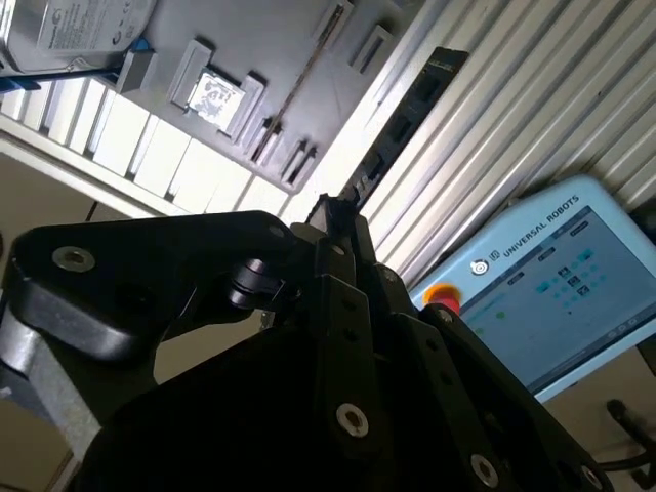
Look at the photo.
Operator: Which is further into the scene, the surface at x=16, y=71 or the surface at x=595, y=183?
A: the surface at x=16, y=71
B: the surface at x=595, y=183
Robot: B
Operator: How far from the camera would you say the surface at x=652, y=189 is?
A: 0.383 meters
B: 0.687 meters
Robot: A
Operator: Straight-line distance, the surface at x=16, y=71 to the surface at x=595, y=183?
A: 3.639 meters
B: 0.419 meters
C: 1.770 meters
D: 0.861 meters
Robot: B
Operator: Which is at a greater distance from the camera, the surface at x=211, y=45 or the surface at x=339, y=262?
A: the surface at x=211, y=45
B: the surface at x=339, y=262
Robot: A
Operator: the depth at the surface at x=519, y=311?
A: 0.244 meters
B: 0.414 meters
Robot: B
